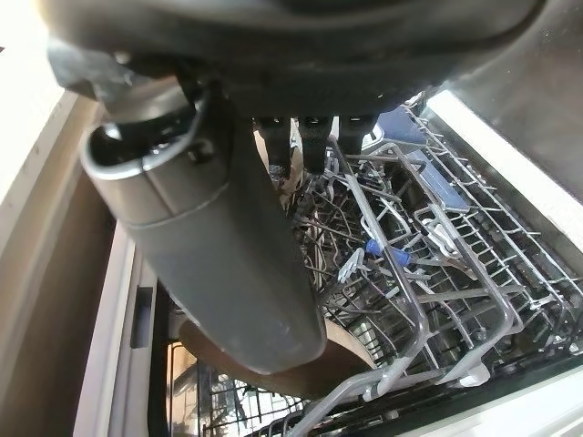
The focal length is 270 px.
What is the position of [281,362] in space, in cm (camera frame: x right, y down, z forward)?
(-0.3, 4.4, 9.1)

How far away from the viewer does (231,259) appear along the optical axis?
0.066m

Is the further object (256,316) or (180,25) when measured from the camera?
(256,316)

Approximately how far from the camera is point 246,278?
0.231 feet

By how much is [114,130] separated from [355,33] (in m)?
0.047

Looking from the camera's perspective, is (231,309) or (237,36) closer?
(237,36)

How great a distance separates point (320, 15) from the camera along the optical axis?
44 millimetres

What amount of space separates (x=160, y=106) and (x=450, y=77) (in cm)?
5.8

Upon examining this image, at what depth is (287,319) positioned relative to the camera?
8.4cm

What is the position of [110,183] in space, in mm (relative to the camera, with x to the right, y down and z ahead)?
(-35, -9, 54)

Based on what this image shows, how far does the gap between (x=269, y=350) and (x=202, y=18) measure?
0.085 m

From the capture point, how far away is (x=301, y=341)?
3.55 inches

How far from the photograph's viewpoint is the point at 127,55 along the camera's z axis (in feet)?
0.157

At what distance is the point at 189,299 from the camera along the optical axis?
0.073m

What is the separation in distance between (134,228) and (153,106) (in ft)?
0.085

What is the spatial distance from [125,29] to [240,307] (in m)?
0.063

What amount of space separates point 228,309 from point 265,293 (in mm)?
11

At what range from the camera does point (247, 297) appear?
0.074 metres

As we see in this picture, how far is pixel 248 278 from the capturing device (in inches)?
2.78

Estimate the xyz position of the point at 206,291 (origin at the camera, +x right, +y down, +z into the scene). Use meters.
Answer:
(-0.022, 0.016, 0.071)

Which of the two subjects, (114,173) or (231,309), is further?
(231,309)
